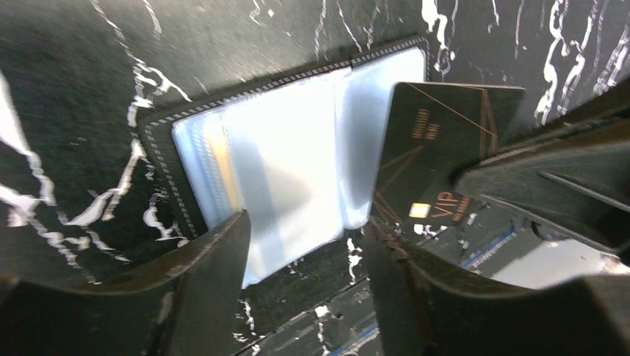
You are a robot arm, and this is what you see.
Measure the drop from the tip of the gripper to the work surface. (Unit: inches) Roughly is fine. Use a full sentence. The fingertips are 1 inch off the work surface.
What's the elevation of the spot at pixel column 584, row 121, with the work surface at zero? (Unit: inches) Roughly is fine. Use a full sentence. Relative to the work surface, the height of the spot at pixel column 584, row 121 is 3 inches.
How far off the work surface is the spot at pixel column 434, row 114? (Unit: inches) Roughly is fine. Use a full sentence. The spot at pixel column 434, row 114 is 2 inches above the work surface.
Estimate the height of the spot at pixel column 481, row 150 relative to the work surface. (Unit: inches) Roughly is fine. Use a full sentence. Relative to the work surface, the height of the spot at pixel column 481, row 150 is 2 inches.
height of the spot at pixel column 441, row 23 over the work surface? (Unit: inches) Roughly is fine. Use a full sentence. Measured up from the work surface, the spot at pixel column 441, row 23 is at 0 inches.
